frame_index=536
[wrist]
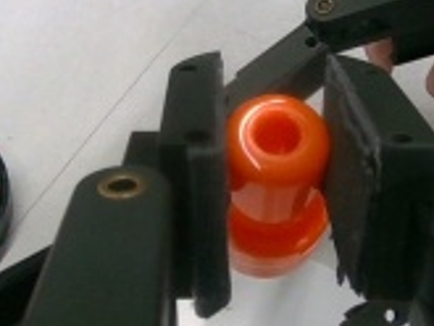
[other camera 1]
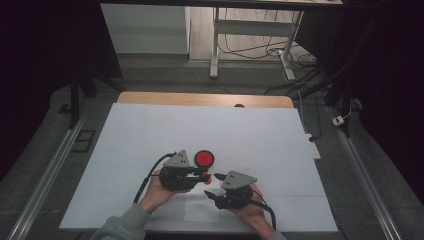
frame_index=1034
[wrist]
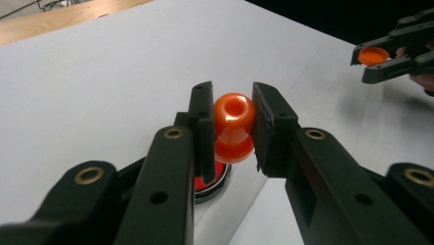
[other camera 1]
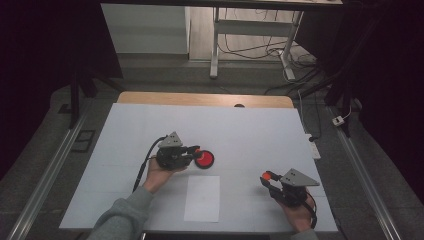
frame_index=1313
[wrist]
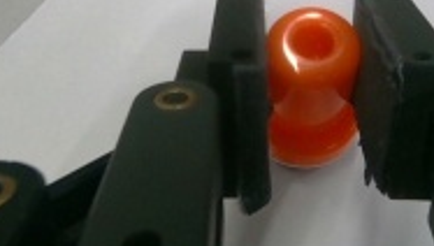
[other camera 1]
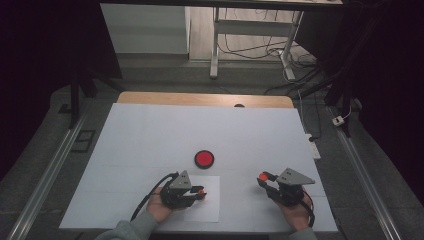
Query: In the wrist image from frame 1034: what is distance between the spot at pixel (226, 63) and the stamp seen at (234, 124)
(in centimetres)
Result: approximately 22 cm
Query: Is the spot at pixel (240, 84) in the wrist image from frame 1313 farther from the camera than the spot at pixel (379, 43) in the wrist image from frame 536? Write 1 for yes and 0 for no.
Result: 0
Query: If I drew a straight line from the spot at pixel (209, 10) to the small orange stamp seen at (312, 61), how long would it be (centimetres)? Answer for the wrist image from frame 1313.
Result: approximately 5 cm
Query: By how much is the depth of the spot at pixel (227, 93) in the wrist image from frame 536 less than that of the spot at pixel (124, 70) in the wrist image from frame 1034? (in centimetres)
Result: 11 cm
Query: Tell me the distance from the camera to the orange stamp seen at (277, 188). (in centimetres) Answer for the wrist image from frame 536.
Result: approximately 10 cm
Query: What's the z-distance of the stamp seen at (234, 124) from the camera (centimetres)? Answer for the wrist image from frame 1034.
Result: approximately 10 cm
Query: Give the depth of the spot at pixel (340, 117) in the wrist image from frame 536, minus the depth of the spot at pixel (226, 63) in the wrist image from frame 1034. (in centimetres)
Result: -20 cm
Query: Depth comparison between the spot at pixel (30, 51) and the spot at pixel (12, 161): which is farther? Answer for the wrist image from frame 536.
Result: the spot at pixel (30, 51)
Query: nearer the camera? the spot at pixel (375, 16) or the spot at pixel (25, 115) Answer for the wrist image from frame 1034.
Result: the spot at pixel (25, 115)
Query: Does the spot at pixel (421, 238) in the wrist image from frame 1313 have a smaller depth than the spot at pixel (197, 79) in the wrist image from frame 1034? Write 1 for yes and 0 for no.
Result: 1
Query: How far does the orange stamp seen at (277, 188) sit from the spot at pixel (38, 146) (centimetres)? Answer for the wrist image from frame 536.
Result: approximately 14 cm
